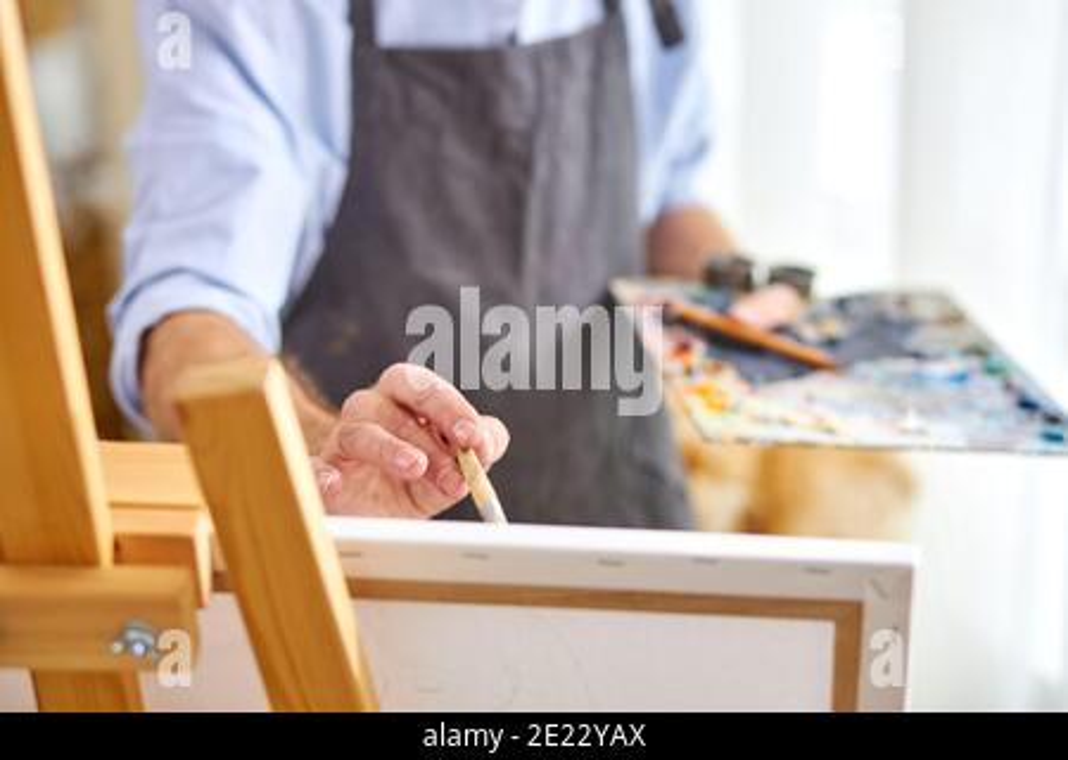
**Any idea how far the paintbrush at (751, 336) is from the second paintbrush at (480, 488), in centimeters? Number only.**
43

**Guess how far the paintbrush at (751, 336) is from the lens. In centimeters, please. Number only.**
169

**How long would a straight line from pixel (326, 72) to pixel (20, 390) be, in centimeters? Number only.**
45

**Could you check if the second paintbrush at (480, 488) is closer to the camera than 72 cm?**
No.

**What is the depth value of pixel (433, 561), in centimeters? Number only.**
124

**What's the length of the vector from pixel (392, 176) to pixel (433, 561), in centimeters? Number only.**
44

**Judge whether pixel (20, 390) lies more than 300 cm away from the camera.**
No.

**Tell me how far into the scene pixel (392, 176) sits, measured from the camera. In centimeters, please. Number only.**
161

